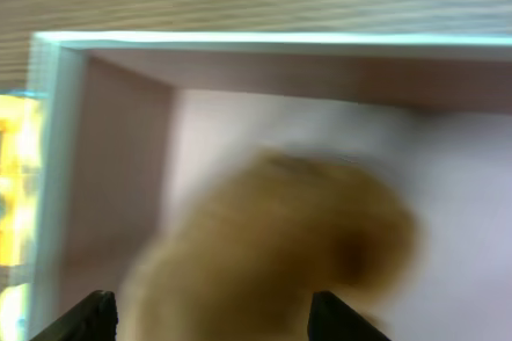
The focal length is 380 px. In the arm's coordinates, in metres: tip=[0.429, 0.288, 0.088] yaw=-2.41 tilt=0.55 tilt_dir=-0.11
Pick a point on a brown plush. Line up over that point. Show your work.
Brown plush: at (300, 229)
Where the gripper would land: (279, 245)
Gap right in the picture ≈ 0.010 m
Gap up in the picture ≈ 0.008 m
Picture right, in the arm's axes = (cos(yaw), sin(yaw)) = (cos(-2.41), sin(-2.41)) = (-0.744, -0.668)
Picture up, in the arm's axes = (-sin(yaw), cos(yaw)) = (0.668, -0.744)
Move = gap right · picture right + gap up · picture up = 0.010 · (-0.744, -0.668) + 0.008 · (0.668, -0.744) = (-0.002, -0.013) m
Target = tip + move = (0.429, 0.288) + (-0.002, -0.013) = (0.427, 0.275) m
Distance to move = √((-0.002)² + (-0.013)²) = 0.013 m
Already lined up (within 0.02 m)? 0.013 < 0.02, so yes
